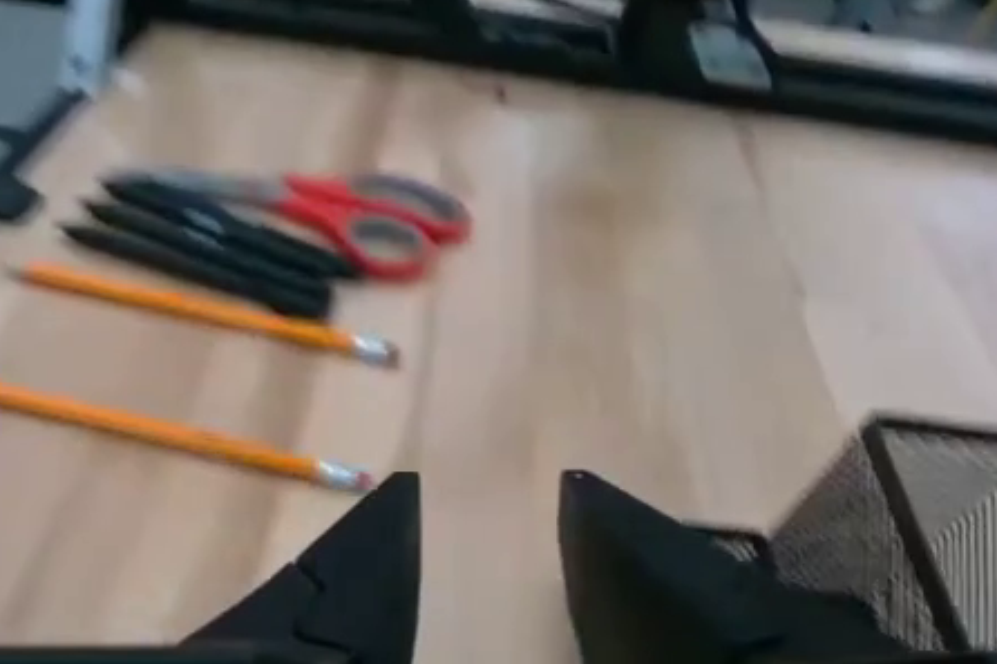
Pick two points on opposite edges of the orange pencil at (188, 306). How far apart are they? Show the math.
True size: about 17.3 cm
Opposite edges: (24, 268), (398, 355)
Size in pixels = sqrt((398 - 24)^2 + (355 - 268)^2) = 384 px
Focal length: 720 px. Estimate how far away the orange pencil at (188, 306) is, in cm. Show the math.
Distance = focal length * true size / size in pixels = 720 * 17.3 / 384 = 32.4 cm
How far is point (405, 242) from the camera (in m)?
0.359
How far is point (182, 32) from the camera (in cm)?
49.3
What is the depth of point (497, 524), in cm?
26.3
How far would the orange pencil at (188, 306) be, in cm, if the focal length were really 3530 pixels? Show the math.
Distance = focal length * true size / size in pixels = 3530 * 17.3 / 384 = 159.0 cm
